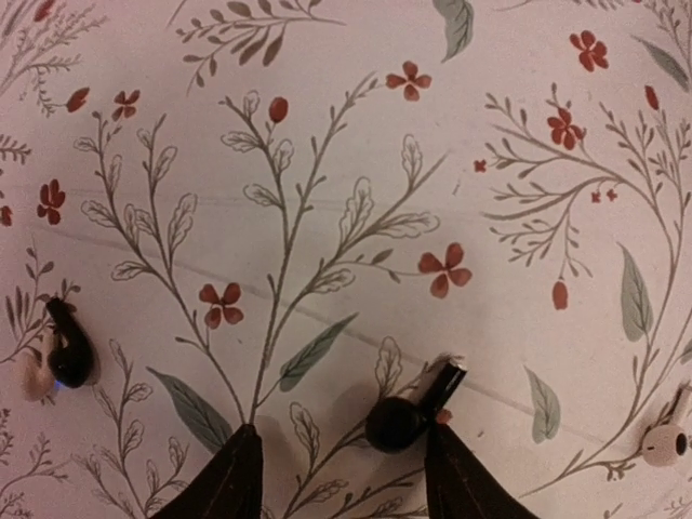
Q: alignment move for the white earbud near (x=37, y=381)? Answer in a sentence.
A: In the plane normal to the approach direction, the tool must move to align with the white earbud near (x=37, y=381) by 110 mm to the left and 5 mm up.
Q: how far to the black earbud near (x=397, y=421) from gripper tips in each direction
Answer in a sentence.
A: In the tool frame, the black earbud near (x=397, y=421) is offset from the fingertips by 14 mm to the right, 8 mm up and 1 mm forward.
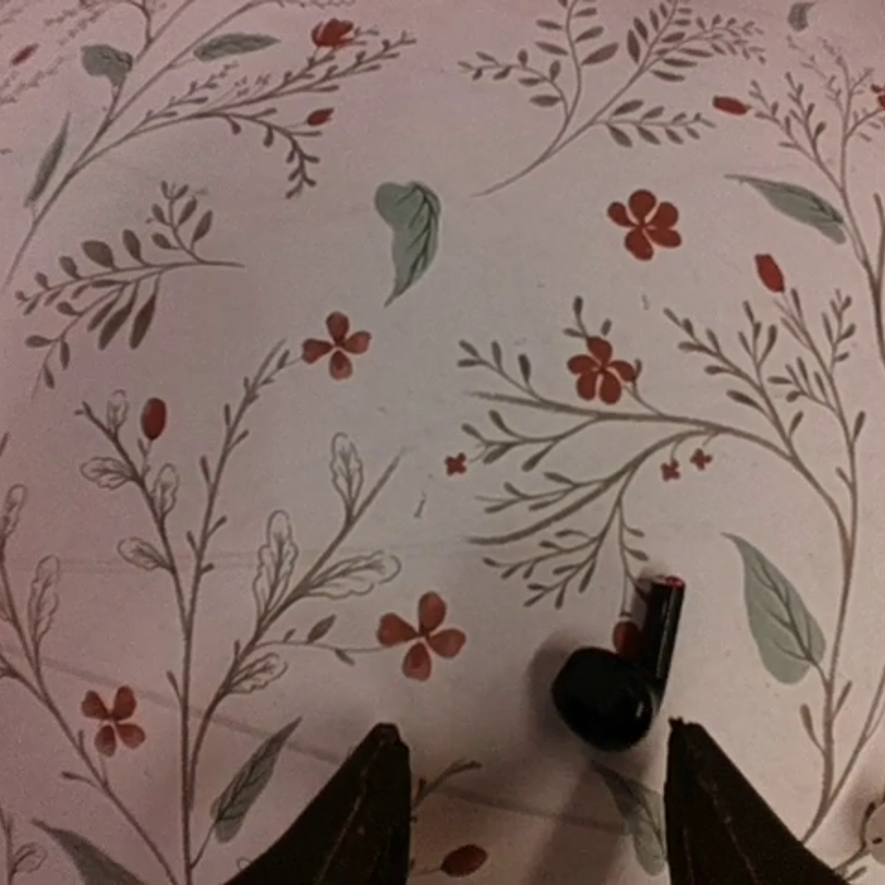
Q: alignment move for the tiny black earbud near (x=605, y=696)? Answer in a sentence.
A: In the plane normal to the approach direction, the tool must move to align with the tiny black earbud near (x=605, y=696) by 11 mm to the right and 6 mm up.
